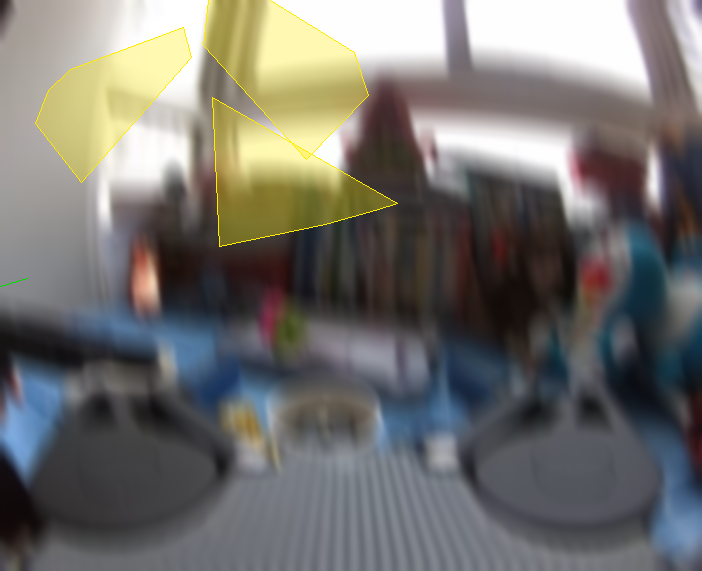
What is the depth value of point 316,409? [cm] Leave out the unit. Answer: 23.3
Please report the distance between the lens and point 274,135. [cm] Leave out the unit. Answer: 90.5
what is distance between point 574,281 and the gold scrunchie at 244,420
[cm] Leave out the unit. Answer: 53.7
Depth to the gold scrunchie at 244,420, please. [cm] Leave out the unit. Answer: 26.6
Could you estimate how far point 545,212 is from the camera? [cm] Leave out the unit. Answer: 59.9
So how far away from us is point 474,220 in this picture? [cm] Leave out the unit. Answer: 61.3
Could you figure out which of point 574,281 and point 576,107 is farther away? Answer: point 576,107
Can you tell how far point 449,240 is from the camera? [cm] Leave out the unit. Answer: 63.3
